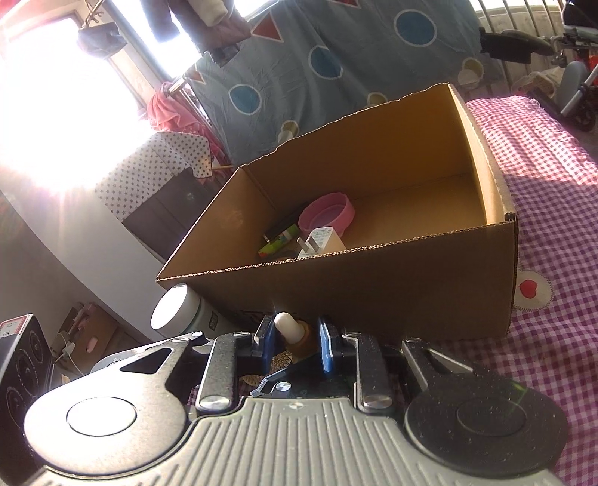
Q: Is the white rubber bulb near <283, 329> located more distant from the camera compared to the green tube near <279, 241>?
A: No
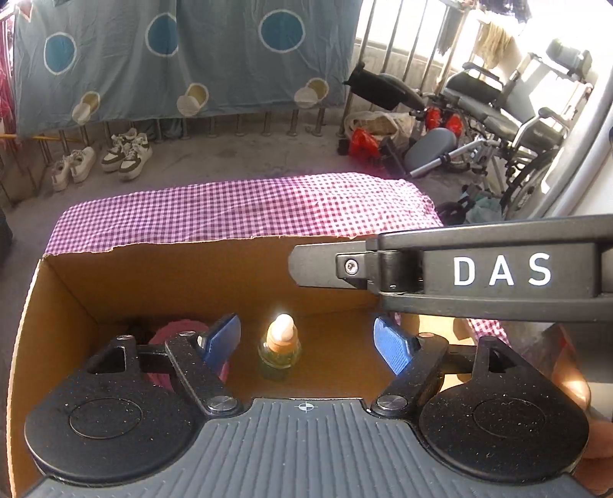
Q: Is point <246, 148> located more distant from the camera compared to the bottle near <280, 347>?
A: Yes
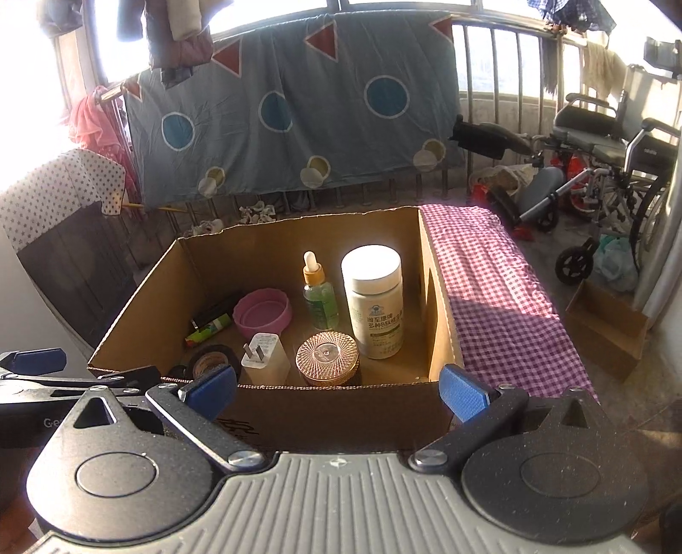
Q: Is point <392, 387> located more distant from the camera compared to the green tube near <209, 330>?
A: No
